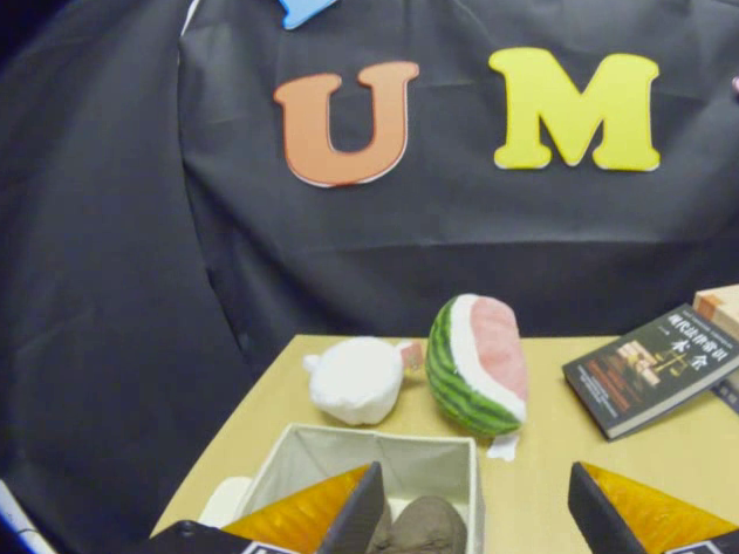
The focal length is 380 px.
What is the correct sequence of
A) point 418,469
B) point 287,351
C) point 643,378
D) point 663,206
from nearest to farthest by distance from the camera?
1. point 418,469
2. point 643,378
3. point 663,206
4. point 287,351

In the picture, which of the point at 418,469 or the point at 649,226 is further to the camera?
the point at 649,226

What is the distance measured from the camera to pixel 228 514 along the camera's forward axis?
39.0 cm

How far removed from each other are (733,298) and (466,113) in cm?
67.6

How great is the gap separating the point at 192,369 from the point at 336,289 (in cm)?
48.0

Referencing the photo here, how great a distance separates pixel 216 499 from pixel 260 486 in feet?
0.769

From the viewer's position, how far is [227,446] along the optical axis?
555 millimetres

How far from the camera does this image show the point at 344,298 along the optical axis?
901 mm

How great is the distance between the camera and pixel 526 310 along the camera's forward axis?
774mm

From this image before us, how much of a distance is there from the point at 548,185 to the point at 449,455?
0.616 meters

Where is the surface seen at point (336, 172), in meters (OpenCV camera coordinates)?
(-0.084, -0.262, 0.812)

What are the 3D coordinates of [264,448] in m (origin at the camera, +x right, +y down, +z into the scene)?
(-0.195, 0.306, 0.545)

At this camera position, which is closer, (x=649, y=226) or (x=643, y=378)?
(x=643, y=378)

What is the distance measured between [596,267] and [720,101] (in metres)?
0.561

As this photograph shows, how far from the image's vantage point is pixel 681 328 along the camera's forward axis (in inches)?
17.52

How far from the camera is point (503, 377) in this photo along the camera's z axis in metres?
0.454

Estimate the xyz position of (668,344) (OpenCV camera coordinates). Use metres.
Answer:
(0.450, 0.117, 0.436)

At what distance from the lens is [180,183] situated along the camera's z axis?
0.881 m

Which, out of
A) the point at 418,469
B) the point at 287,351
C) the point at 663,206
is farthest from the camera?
the point at 287,351

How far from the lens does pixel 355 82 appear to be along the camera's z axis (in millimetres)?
734

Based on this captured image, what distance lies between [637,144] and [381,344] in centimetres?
67.3

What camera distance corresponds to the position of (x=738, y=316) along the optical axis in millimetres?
389

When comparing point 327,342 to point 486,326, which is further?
point 327,342
